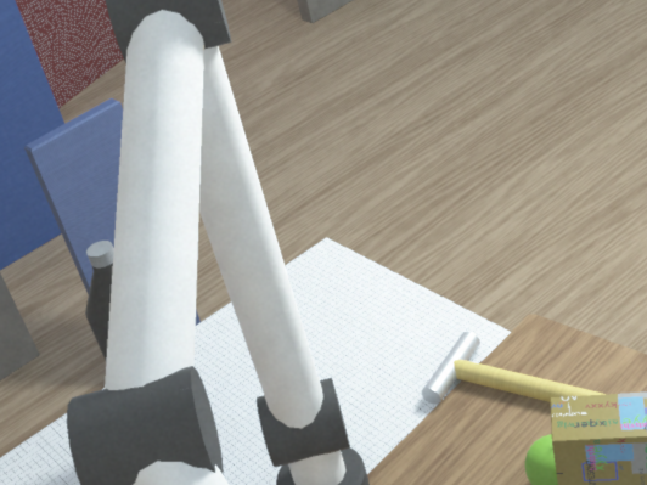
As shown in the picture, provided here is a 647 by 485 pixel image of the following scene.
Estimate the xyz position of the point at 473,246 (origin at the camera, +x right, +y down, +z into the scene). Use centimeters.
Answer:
(35.7, 0.9, 270.7)

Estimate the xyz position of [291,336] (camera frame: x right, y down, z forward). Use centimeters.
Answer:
(-3.2, 9.4, 113.6)

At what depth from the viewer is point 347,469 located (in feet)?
4.229

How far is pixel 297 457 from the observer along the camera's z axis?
1.225 metres

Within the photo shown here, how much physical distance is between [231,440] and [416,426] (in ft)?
0.772

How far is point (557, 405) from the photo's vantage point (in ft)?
3.642

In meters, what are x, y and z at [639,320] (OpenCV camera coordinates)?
(0.655, 0.162, 2.375)

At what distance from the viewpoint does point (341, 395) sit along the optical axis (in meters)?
1.445

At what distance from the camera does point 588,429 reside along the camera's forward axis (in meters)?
1.076

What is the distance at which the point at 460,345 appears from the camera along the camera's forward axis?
1.432 m

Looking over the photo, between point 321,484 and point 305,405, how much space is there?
122 millimetres

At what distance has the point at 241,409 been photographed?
4.806ft

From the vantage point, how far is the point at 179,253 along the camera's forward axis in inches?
31.79

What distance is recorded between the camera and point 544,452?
1.211 m
